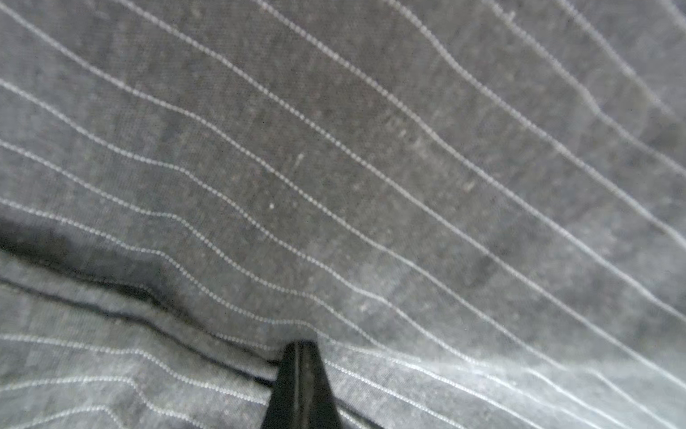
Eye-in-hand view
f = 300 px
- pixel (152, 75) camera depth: 6 cm
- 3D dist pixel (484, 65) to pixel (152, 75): 7 cm
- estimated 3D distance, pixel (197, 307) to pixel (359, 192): 5 cm
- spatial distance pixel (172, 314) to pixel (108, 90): 6 cm
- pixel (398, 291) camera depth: 9 cm
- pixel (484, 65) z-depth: 7 cm
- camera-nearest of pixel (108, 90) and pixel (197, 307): pixel (108, 90)
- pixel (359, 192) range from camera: 8 cm
